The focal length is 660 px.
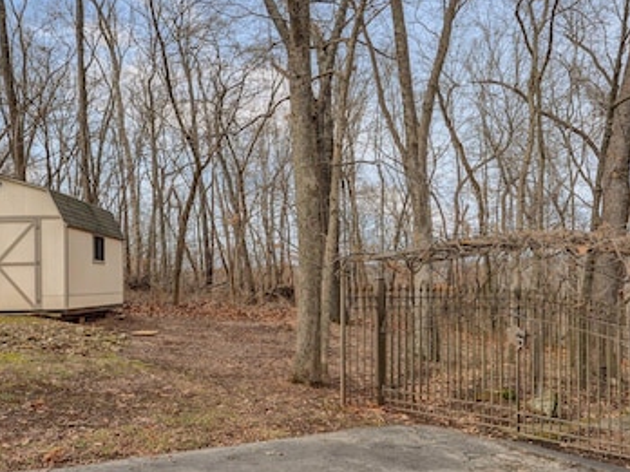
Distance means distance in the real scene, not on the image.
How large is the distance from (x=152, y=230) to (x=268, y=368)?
69.6 ft

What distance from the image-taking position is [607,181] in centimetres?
1062

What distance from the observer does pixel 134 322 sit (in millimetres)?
16041

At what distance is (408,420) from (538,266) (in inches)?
92.7

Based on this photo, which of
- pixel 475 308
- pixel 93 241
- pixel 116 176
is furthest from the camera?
pixel 116 176

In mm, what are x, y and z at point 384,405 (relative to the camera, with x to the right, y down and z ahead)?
(878, 2149, 8125)

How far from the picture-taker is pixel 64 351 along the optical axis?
1011 cm

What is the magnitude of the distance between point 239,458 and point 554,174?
73.4ft

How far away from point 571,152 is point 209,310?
12.8 metres

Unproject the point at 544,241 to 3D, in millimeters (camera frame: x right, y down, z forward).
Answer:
(2184, 59, 6255)

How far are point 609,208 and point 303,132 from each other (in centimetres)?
506

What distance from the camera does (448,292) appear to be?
25.3 feet

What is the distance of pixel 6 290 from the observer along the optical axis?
46.0ft

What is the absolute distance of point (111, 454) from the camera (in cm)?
564

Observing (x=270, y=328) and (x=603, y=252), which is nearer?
(x=603, y=252)

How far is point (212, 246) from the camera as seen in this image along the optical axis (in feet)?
99.1

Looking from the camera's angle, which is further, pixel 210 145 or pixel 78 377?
pixel 210 145

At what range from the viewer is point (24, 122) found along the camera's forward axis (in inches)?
1034

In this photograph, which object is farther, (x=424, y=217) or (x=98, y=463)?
(x=424, y=217)

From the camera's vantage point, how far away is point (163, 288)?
28099 millimetres

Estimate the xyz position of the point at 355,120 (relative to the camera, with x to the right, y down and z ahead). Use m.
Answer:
(1.68, -4.74, 27.44)

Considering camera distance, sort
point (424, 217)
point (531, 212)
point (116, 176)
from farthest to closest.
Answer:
point (116, 176), point (531, 212), point (424, 217)

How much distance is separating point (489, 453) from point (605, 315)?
1.72 m
